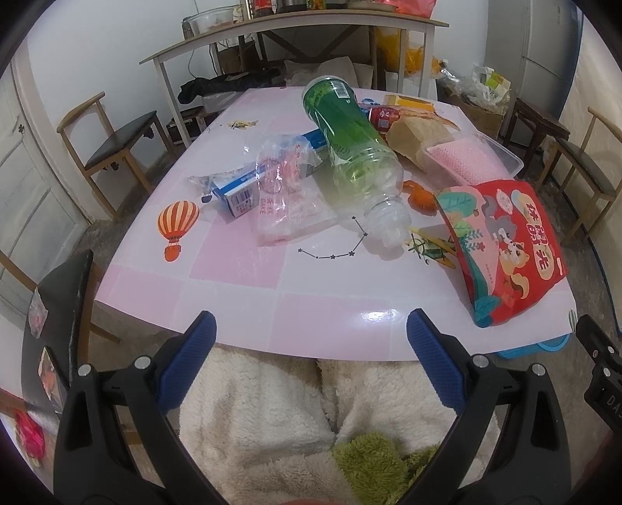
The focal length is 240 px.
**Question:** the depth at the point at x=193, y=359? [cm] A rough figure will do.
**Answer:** 8 cm

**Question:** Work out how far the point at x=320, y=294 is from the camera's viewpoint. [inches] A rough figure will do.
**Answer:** 8 in

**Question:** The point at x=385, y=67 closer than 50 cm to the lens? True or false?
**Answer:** False

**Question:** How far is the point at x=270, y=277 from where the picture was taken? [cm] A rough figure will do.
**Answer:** 21 cm

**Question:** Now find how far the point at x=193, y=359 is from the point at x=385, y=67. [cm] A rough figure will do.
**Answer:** 184 cm

